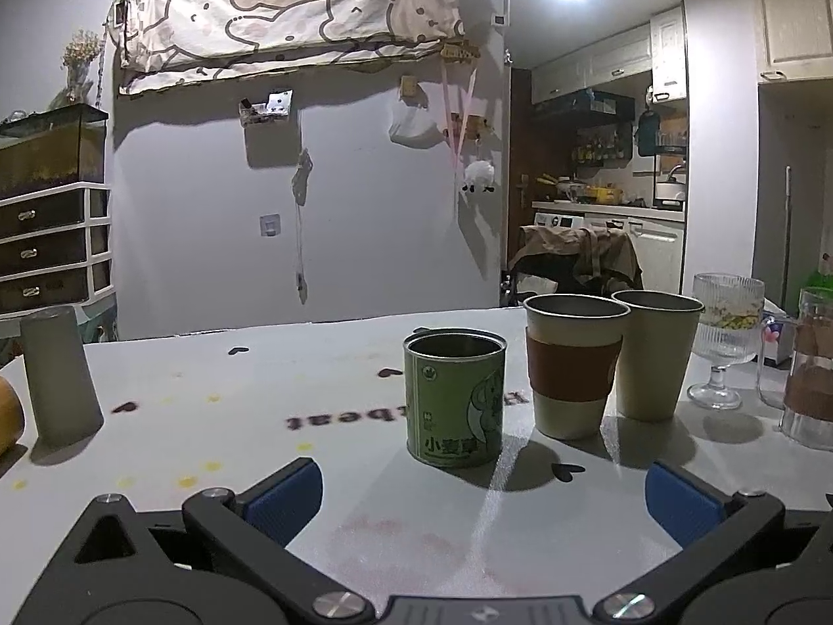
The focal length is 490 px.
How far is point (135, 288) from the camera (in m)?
1.06
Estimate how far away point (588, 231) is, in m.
1.45
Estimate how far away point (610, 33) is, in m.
2.28
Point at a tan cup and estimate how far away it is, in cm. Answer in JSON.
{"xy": [661, 329], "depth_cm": 36.9}
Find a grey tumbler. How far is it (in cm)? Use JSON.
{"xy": [66, 409], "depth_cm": 30.8}
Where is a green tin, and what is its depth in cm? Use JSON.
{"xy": [453, 368], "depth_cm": 31.0}
